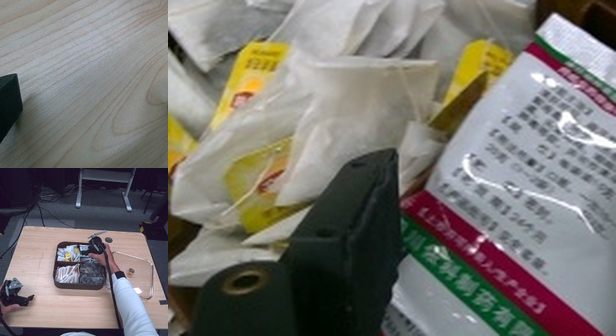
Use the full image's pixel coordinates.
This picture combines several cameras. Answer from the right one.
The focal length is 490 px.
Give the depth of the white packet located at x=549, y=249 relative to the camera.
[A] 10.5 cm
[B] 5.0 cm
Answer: A
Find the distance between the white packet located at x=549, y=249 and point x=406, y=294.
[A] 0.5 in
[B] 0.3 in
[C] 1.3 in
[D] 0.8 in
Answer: C
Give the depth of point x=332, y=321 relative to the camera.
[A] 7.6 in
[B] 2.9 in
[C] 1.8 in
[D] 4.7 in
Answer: B
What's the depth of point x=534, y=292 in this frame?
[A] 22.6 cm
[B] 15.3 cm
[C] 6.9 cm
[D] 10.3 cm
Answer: D
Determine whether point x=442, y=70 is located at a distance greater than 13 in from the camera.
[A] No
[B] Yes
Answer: A
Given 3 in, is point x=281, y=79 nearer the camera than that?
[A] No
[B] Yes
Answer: A
